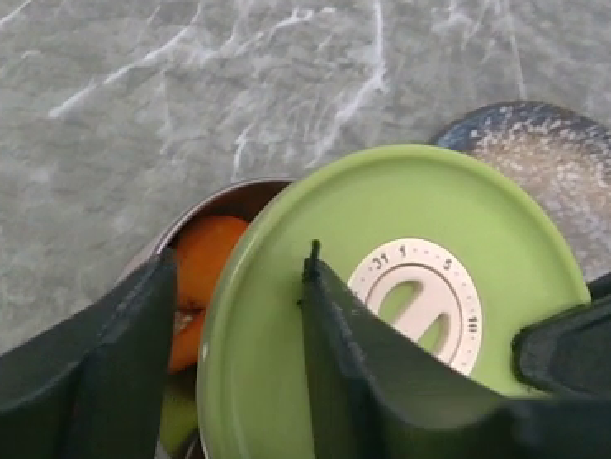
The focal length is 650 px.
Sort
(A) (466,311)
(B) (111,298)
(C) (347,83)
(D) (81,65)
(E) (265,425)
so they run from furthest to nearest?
(C) (347,83)
(D) (81,65)
(A) (466,311)
(E) (265,425)
(B) (111,298)

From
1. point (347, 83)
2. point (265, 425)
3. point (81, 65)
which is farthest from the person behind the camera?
point (347, 83)

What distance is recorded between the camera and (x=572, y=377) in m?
0.177

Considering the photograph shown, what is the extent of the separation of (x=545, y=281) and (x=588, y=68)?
0.325 meters

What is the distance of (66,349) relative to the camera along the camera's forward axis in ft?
0.292

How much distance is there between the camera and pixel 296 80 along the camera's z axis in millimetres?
324

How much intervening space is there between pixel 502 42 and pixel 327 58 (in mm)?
141

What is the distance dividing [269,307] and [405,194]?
48mm

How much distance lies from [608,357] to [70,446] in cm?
15.1

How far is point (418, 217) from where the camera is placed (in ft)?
0.561

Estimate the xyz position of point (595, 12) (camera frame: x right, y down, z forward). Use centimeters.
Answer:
(21.2, -16.0, 47.8)

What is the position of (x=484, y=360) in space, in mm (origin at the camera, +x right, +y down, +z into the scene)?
(47, 35, 177)

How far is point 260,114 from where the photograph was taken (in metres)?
0.308

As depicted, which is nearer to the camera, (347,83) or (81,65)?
(81,65)

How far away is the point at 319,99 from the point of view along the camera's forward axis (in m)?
0.328

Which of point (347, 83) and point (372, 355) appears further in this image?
point (347, 83)

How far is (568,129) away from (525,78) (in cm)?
4.5

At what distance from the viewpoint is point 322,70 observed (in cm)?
33.4

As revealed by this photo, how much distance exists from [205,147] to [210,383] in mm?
170

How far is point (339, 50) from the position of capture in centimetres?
34.4

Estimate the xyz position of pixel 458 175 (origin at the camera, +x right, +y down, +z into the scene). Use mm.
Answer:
(40, -14, 174)

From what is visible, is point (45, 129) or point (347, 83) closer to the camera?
point (45, 129)

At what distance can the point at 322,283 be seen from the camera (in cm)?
12.5
